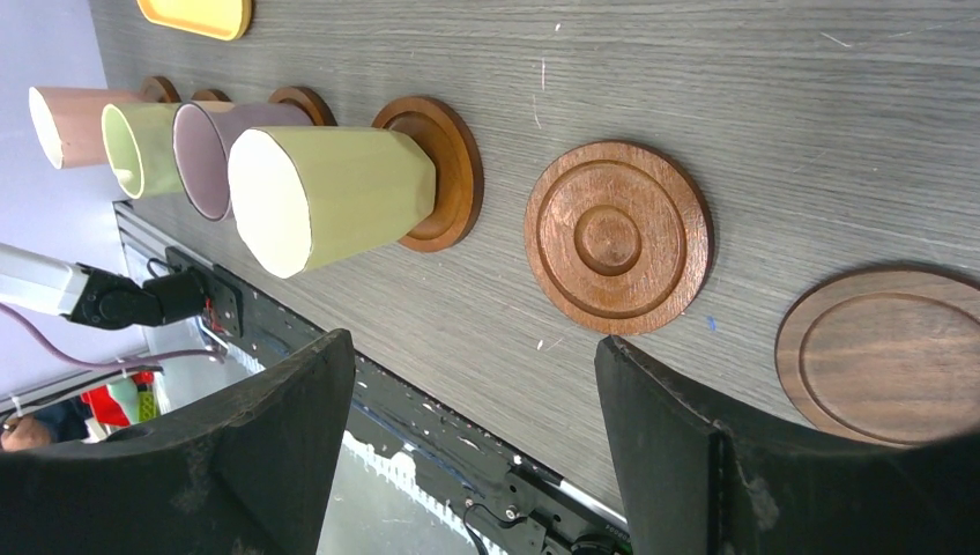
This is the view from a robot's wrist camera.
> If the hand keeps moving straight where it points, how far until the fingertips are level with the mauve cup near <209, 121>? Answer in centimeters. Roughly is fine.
23 cm.
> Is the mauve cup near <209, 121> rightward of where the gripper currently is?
No
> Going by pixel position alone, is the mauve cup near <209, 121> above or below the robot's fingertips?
In the picture, the mauve cup near <209, 121> is above the robot's fingertips.
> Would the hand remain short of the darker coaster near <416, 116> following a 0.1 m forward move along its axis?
Yes
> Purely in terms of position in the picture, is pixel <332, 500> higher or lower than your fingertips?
Pixel <332, 500> is lower in the picture.
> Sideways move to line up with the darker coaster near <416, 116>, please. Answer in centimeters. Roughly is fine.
4 cm left or so.
